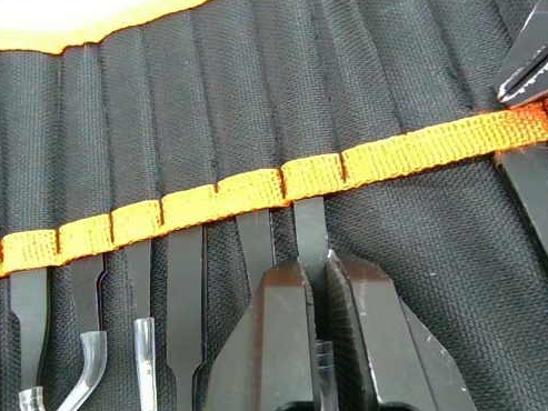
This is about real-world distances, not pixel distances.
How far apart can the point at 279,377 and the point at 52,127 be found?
0.11 metres

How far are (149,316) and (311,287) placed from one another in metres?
0.04

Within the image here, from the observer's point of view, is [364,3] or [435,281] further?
[364,3]

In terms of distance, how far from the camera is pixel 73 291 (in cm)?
11.2

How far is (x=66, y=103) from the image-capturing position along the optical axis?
13.2cm

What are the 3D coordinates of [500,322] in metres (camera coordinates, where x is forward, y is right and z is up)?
(0.089, 0.047, -0.024)

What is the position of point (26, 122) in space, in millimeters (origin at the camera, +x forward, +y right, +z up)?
(129, -73, 24)

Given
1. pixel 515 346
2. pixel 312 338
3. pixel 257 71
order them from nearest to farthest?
pixel 312 338
pixel 515 346
pixel 257 71

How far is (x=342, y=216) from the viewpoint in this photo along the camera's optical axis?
0.349 feet

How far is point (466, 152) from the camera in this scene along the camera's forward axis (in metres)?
0.10

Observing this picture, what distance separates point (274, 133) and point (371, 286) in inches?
2.09

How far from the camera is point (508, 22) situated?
111 mm

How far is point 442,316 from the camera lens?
9.1cm

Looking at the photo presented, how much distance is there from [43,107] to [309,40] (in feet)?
0.27

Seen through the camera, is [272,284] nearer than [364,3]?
Yes

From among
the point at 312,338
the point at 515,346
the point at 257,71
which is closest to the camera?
the point at 312,338

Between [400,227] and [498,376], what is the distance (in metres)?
0.04

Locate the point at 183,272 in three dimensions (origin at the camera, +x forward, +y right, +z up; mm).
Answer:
(108, -22, -17)

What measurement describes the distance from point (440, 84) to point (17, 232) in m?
0.12

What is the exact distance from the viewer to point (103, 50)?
136 mm

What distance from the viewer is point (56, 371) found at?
0.11m

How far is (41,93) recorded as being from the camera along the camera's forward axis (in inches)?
5.26

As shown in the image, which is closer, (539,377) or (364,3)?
(539,377)
